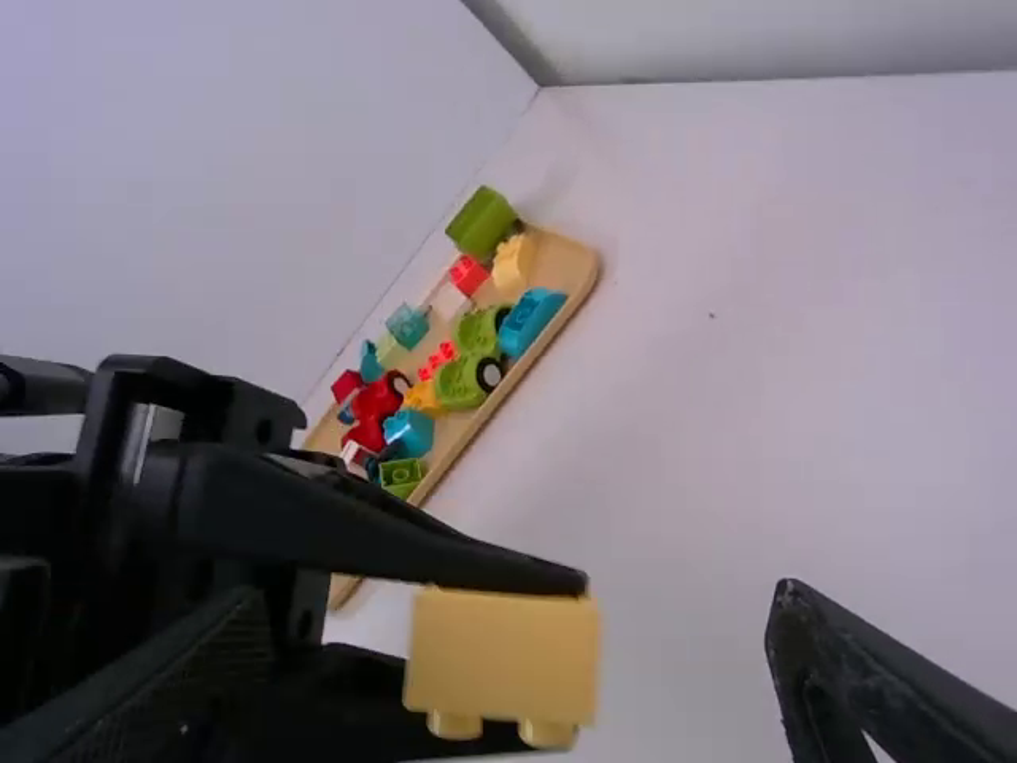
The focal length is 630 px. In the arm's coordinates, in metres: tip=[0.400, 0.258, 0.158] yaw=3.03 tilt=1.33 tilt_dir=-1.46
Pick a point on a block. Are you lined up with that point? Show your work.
Block: at (493, 655)
Spot straight below the gripper: (582, 649)
Offset right in the image ≈ -0.012 m
Offset up in the image ≈ 0.001 m
Image right, in the arm's axes = (cos(yaw), sin(yaw)) = (cos(3.03), sin(3.03)) = (-0.994, 0.111)
Image up, in the arm's axes = (-sin(yaw), cos(yaw)) = (-0.111, -0.994)
Move = offset right × image right + offset up × image up = -0.012 × (-0.994, 0.111) + 0.001 × (-0.111, -0.994) = (0.012, -0.002) m
New position = tip + move = (0.400, 0.258) + (0.012, -0.002) = (0.412, 0.256) m
Distance to move = √(0.012² + (-0.002)²) = 0.012 m
Lined up (within 0.02 m)? 0.012 < 0.02, so yes
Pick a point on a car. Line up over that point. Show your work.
Car: at (537, 305)
Spot straight below the gripper: (582, 649)
Offset right in the image ≈ -0.124 m
Offset up in the image ≈ 0.344 m
Image right, in the arm's axes = (cos(yaw), sin(yaw)) = (cos(3.03), sin(3.03)) = (-0.994, 0.111)
Image up, in the arm's axes = (-sin(yaw), cos(yaw)) = (-0.111, -0.994)
Move = offset right × image right + offset up × image up = -0.124 × (-0.994, 0.111) + 0.344 × (-0.111, -0.994) = (0.085, -0.356) m
New position = tip + move = (0.400, 0.258) + (0.085, -0.356) = (0.485, -0.098) m
Distance to move = √(0.085² + (-0.356)²) = 0.366 m
Lined up before the move (within 0.02 m)? 0.366 ≥ 0.02, so no
